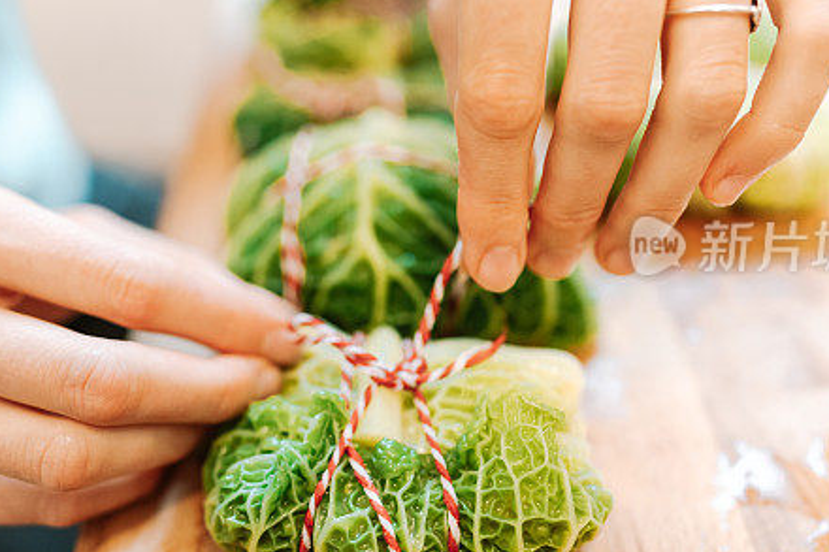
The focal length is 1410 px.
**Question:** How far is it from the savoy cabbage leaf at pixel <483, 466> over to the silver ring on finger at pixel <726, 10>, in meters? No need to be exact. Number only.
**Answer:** 0.10

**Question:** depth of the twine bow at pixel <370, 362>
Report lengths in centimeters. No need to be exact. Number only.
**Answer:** 31

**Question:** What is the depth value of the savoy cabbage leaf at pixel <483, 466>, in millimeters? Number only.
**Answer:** 287

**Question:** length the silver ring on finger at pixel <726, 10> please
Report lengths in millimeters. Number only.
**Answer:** 18

